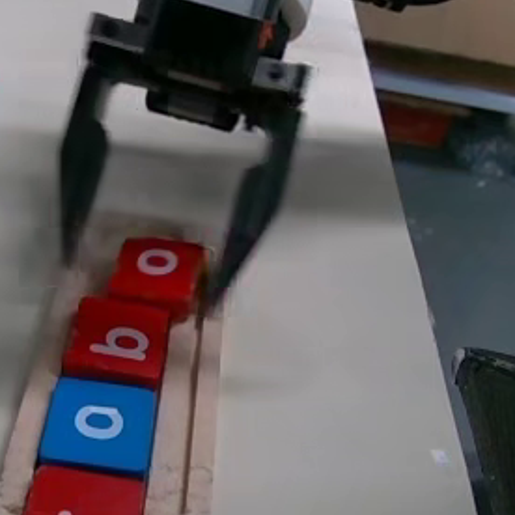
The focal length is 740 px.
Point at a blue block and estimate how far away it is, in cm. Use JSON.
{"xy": [97, 428], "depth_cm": 22.9}
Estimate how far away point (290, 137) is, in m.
0.256
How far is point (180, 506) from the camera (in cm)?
22.0
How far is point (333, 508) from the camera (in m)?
0.230
